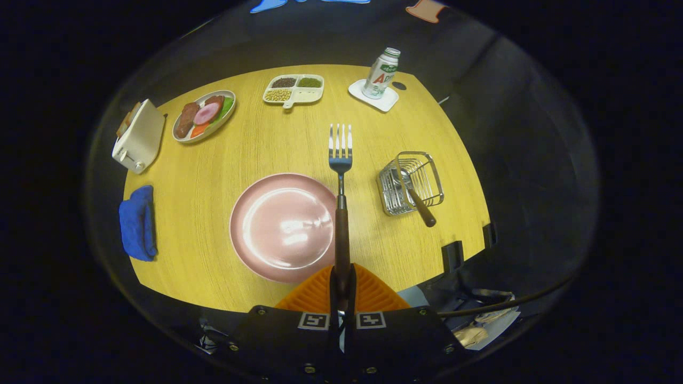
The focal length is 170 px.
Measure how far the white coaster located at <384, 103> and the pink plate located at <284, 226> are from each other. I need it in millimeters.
454
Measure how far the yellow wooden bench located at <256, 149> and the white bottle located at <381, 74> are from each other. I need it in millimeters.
370
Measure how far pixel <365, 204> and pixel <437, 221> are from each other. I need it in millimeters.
178
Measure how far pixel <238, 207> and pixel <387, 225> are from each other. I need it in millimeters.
278
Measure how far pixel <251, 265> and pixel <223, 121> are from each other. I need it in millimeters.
361
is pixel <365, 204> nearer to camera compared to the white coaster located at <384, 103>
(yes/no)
yes
